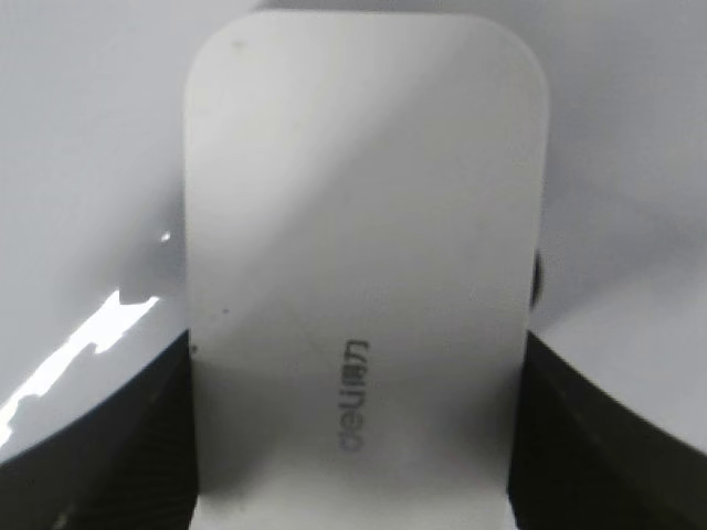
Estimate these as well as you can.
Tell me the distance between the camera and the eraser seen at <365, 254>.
Approximately 9.3 centimetres

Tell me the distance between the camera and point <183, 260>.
Approximately 14.3 centimetres

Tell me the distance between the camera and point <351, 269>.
Approximately 9.3 centimetres

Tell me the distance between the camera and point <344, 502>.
Approximately 10.2 centimetres

